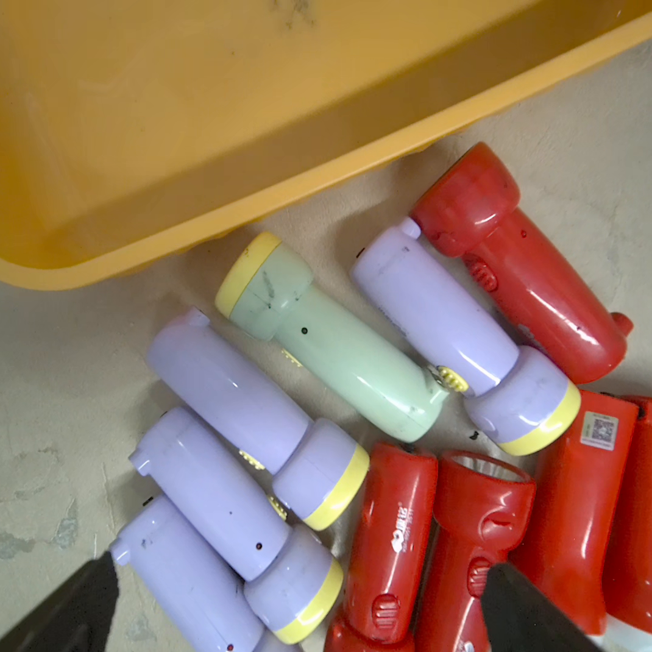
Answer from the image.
[request] Fingertips: closer than 20 centimetres to the yellow tray at pixel (103,130)? Reply YES or NO.
[reply] NO
[request] Please estimate the fingertips' distance from the red flashlight at pixel (469,217). In centimetres, please. A rough figure will do. Say it as you would aloud.
[reply] sixteen centimetres
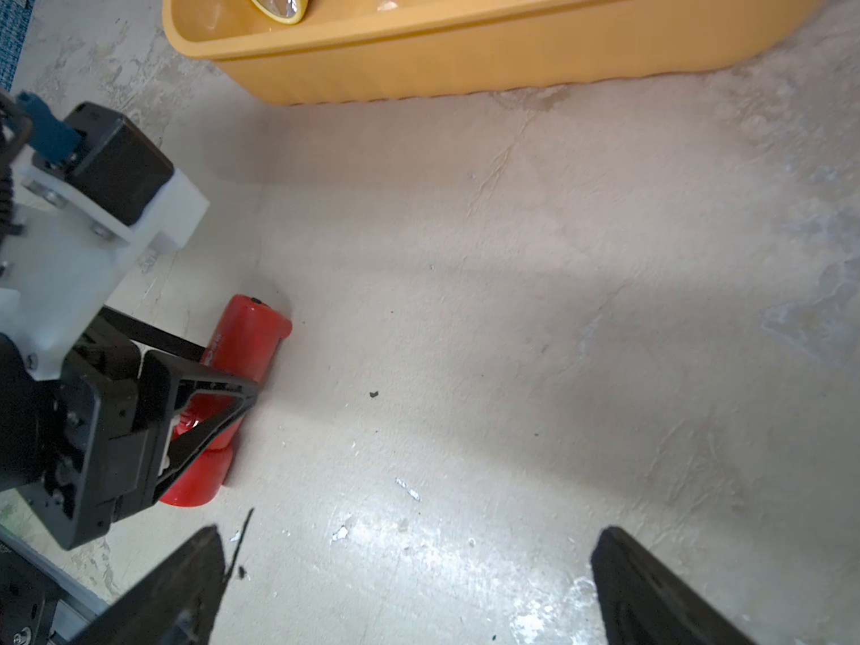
[request] Fingertips: closer than 10 centimetres to the yellow tray at pixel (362,50)? Reply YES or NO.
[reply] NO
